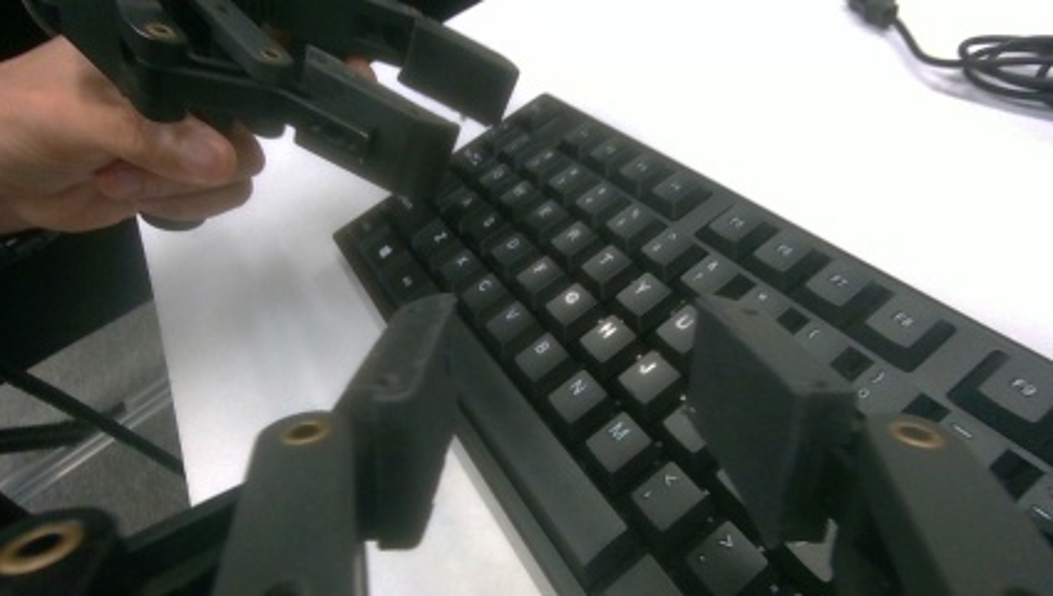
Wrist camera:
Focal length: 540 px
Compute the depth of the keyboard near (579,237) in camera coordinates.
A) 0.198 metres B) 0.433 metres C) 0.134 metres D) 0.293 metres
A
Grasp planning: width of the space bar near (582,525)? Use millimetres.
16 millimetres.
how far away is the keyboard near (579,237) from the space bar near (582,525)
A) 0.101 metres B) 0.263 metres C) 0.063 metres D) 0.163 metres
A
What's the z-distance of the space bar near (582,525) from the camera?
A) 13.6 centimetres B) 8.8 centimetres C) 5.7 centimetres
A
